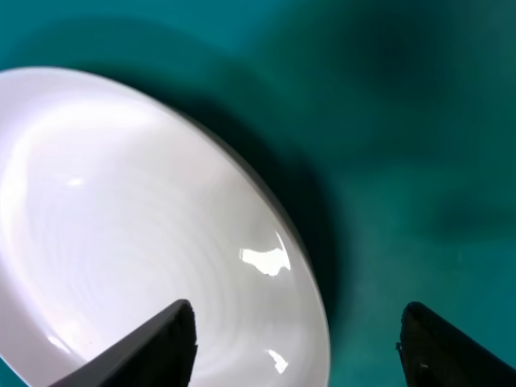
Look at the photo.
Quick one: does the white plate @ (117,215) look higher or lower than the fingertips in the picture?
The white plate @ (117,215) is higher in the picture.
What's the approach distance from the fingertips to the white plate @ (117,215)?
61 millimeters or so.
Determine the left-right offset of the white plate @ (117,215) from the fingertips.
78 millimeters to the left.
